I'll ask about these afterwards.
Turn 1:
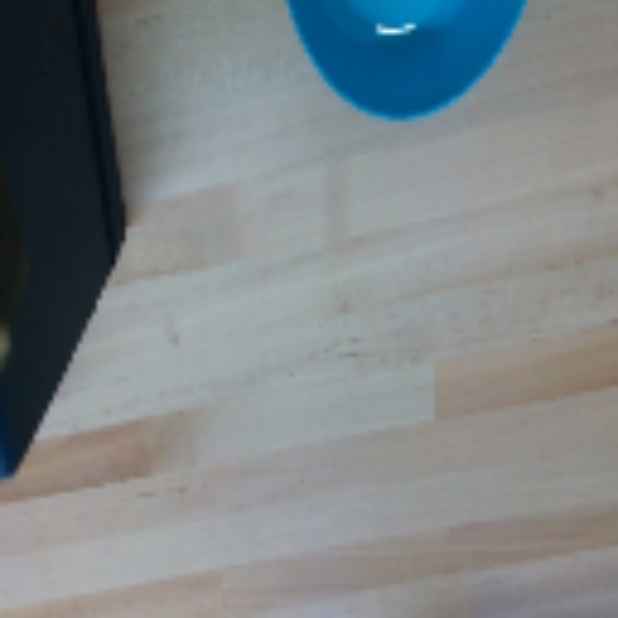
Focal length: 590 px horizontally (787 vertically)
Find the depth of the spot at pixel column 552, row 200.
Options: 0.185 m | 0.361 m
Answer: 0.361 m
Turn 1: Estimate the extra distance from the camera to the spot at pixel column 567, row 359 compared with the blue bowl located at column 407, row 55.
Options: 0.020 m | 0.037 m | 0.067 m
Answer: 0.067 m
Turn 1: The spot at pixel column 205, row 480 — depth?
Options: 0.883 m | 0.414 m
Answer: 0.414 m
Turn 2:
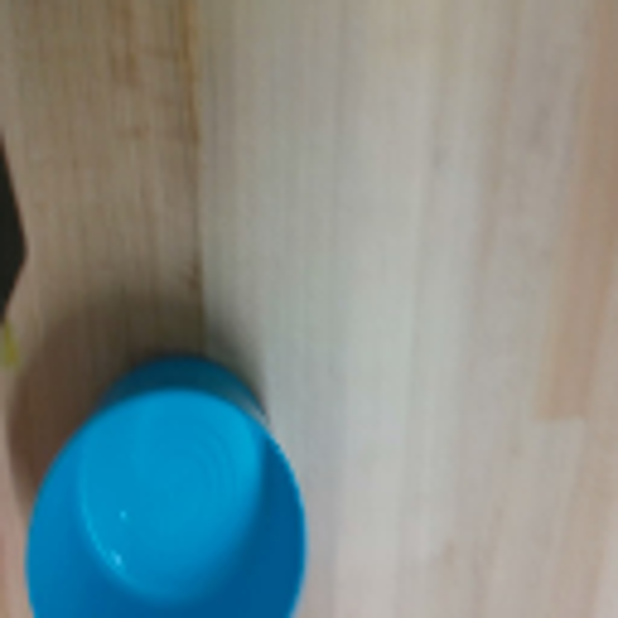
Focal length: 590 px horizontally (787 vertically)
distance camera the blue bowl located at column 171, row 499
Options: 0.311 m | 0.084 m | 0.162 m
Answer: 0.311 m
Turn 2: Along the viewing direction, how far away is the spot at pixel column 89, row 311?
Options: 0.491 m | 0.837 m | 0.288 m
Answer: 0.288 m
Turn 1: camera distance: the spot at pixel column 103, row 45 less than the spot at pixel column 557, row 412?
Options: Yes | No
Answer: Yes
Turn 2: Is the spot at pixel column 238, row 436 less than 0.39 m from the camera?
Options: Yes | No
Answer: Yes
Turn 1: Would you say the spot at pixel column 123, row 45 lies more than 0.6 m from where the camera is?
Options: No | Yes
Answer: No
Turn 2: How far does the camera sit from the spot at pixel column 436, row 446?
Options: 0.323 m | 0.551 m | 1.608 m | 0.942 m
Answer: 0.323 m
